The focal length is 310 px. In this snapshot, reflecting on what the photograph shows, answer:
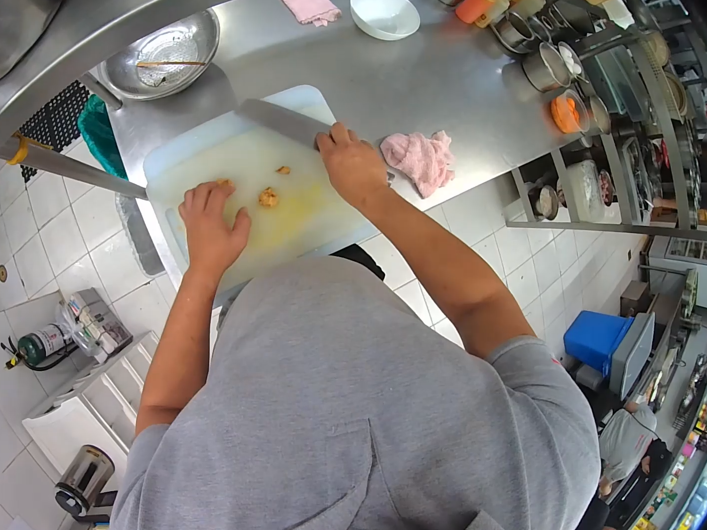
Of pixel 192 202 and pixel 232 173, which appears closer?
pixel 192 202

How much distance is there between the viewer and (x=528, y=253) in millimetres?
1888

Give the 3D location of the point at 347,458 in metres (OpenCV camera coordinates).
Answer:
(0.001, 0.134, 0.183)

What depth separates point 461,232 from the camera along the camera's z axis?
5.611 ft

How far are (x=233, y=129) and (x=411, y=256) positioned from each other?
406 mm

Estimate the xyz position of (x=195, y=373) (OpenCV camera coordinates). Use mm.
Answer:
(-221, 157, 374)

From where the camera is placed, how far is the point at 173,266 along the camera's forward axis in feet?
1.739

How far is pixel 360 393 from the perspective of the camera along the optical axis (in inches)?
9.30

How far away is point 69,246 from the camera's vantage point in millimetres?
1081

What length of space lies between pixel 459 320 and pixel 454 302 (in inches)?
1.17

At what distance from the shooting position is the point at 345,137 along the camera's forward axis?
477 millimetres

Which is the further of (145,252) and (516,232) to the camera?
(516,232)

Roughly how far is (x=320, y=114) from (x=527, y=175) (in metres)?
1.414

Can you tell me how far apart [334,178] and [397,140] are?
210 mm

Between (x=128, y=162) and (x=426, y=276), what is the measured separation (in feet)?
2.019

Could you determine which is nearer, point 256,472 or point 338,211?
point 256,472

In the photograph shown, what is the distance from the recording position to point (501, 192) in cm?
169.0

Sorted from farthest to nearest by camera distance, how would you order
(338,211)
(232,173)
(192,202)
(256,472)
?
(338,211) → (232,173) → (192,202) → (256,472)

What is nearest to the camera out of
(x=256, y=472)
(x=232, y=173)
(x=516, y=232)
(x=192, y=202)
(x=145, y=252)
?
(x=256, y=472)

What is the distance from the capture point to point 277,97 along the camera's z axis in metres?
0.529

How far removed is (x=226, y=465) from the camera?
0.175m

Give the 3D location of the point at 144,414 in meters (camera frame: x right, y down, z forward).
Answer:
(-0.280, 0.211, 0.312)

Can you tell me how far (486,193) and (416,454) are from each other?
175.5 cm
